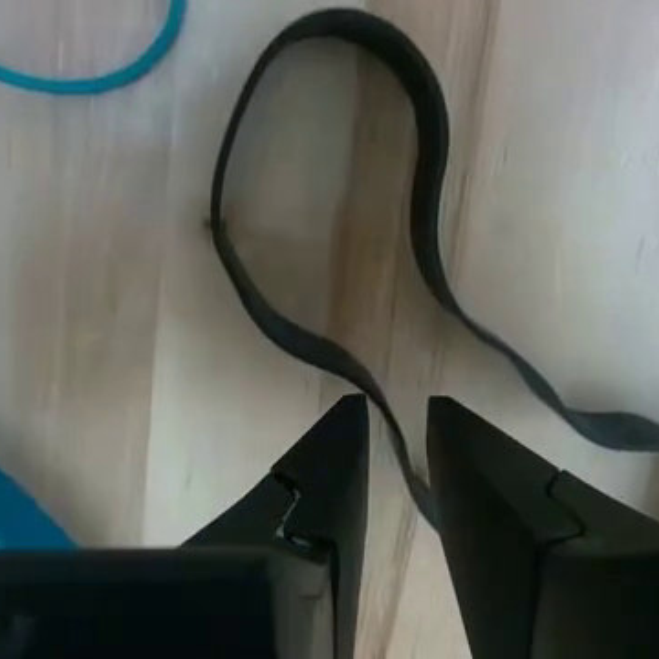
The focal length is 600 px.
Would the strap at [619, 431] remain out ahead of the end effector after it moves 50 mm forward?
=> No
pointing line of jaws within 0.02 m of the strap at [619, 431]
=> No
